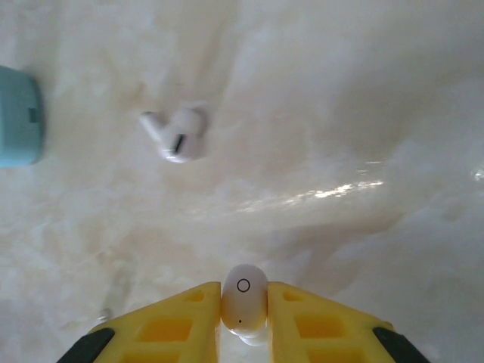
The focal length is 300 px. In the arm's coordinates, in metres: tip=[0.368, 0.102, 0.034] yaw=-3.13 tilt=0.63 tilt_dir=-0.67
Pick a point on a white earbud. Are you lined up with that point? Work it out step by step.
White earbud: at (243, 304)
Going straight down, the gripper lands at: (244, 297)
Error right in the picture ≈ 0.003 m
Error up in the picture ≈ 0.000 m
Picture right, in the arm's axes = (cos(yaw), sin(yaw)) = (cos(-3.13), sin(-3.13)) = (-1.000, -0.012)
Picture up, in the arm's axes = (-sin(yaw), cos(yaw)) = (0.012, -1.000)
Move = error right × picture right + error up × picture up = 0.003 × (-1.000, -0.012) + 0.000 × (0.012, -1.000) = (-0.003, 0.000) m
Target = tip + move = (0.368, 0.102) + (-0.003, 0.000) = (0.365, 0.102) m
Distance to move = √((-0.003)² + 0.000²) = 0.003 m
Lined up (within 0.02 m)? 0.003 < 0.02, so yes
